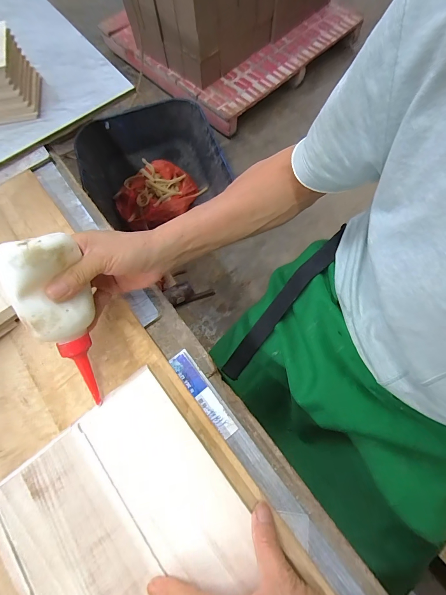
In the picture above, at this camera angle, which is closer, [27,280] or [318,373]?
[27,280]

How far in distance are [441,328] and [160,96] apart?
1725 mm

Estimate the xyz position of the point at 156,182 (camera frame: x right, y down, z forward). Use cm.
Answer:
(-26.9, -46.7, 116.3)

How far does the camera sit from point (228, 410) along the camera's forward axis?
1.047 ft

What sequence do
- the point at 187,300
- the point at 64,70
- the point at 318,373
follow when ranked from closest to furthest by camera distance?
the point at 318,373 < the point at 64,70 < the point at 187,300

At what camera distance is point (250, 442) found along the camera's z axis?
0.309 metres

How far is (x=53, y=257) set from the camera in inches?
10.10

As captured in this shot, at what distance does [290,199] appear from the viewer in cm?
34.4

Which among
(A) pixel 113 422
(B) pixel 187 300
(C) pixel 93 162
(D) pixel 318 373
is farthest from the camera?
(C) pixel 93 162

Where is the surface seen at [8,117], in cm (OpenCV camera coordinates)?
(-32.8, -27.6, 43.9)

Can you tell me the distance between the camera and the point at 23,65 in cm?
43.4

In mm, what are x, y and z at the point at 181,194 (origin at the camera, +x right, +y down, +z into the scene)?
(-172, -430, 1191)

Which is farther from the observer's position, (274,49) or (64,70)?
(274,49)

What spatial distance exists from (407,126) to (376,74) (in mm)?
44

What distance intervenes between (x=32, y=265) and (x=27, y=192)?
244 millimetres

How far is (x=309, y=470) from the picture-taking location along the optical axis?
41.5cm

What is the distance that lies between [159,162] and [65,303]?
3.510 feet

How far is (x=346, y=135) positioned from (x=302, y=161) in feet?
0.194

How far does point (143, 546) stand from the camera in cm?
27.3

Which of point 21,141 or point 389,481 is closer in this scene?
point 389,481

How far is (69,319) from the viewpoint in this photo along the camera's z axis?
0.270 meters

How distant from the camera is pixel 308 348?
365 millimetres

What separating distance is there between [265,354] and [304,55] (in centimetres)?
159.4
